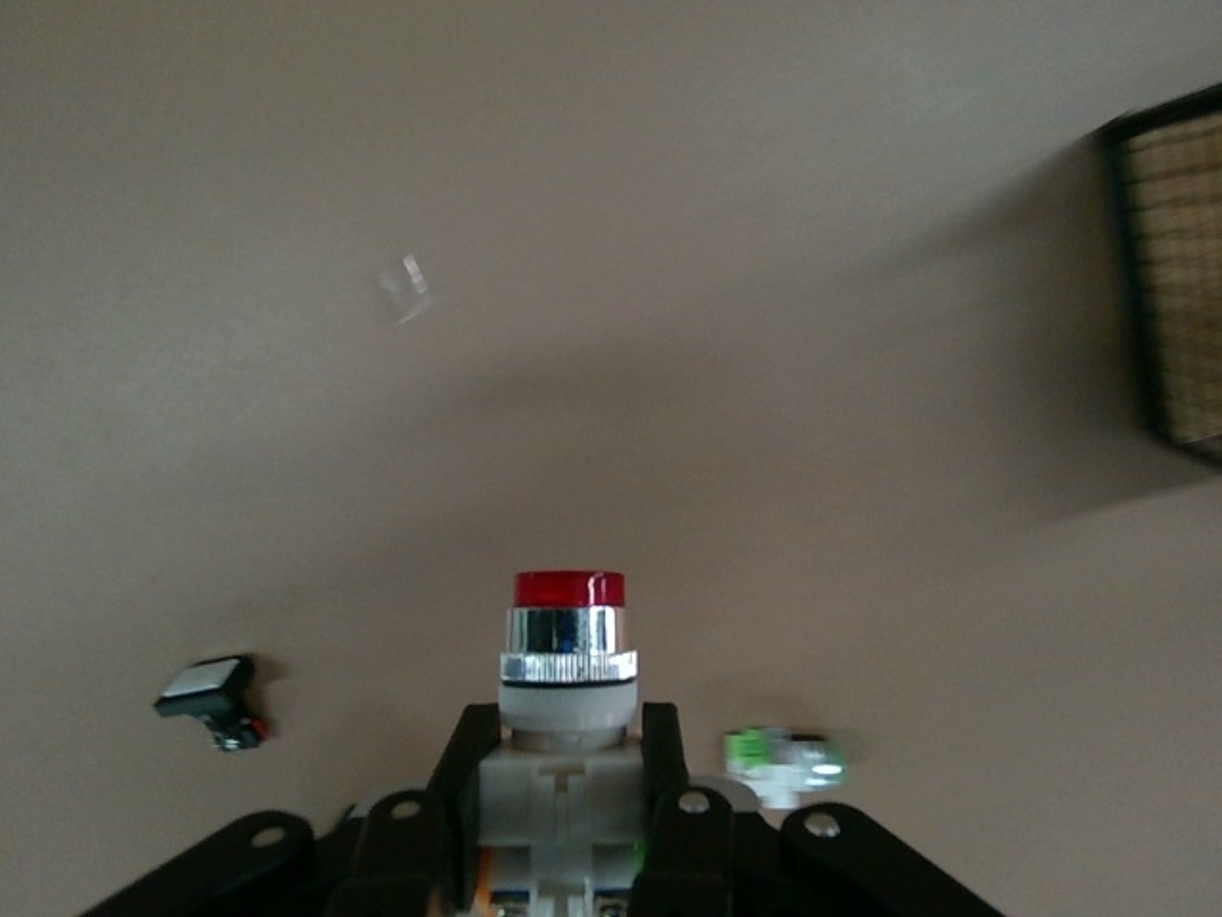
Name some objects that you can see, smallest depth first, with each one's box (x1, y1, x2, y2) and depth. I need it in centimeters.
clear plastic piece: [378, 252, 433, 323]; 39.4 cm
clear plastic piece: [724, 728, 848, 810]; 42.0 cm
black plastic switch: [155, 655, 269, 751]; 44.5 cm

